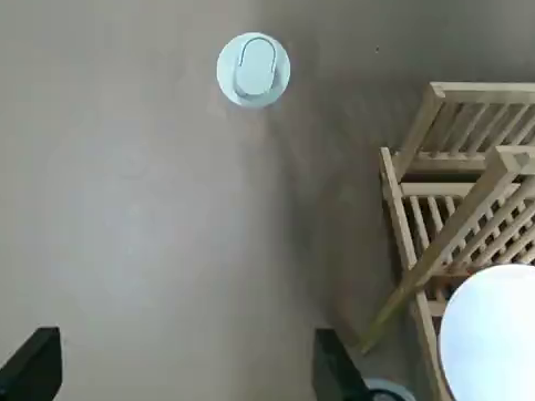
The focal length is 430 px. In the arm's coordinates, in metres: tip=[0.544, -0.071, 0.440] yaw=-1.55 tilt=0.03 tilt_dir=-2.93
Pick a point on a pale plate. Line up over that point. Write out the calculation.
Pale plate: pixel (510, 335)
Spot straight below the gripper: (210, 184)
Error right in the picture ≈ 0.307 m
Error up in the picture ≈ -0.131 m
Picture right, in the arm's axes = (cos(yaw), sin(yaw)) = (cos(-1.55), sin(-1.55)) = (0.021, -1.000)
Picture up, in the arm's axes = (-sin(yaw), cos(yaw)) = (1.000, 0.021)
Move = error right * picture right + error up * picture up = 0.307 * (0.021, -1.000) + (-0.131) * (1.000, 0.021) = (-0.125, -0.310) m
Target = tip + move = (0.544, -0.071) + (-0.125, -0.310) = (0.419, -0.381) m
Length of the move = sqrt((-0.125)^2 + (-0.310)^2) = 0.334 m
Lined up already (within 0.02 m)? 0.334 >= 0.02, so no
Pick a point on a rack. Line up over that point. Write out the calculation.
Rack: pixel (476, 213)
Spot straight below the gripper: (210, 184)
Error right in the picture ≈ 0.220 m
Error up in the picture ≈ 0.007 m (measured parallel to the ground, though from here the point appears below the landing spot)
Picture right, in the arm's axes = (cos(yaw), sin(yaw)) = (cos(-1.55), sin(-1.55)) = (0.021, -1.000)
Picture up, in the arm's axes = (-sin(yaw), cos(yaw)) = (1.000, 0.021)
Move = error right * picture right + error up * picture up = 0.220 * (0.021, -1.000) + 0.007 * (1.000, 0.021) = (0.012, -0.220) m
Target = tip + move = (0.544, -0.071) + (0.012, -0.220) = (0.556, -0.291) m
Length of the move = sqrt(0.012^2 + (-0.220)^2) = 0.220 m
Lined up already (within 0.02 m)? 0.220 >= 0.02, so no
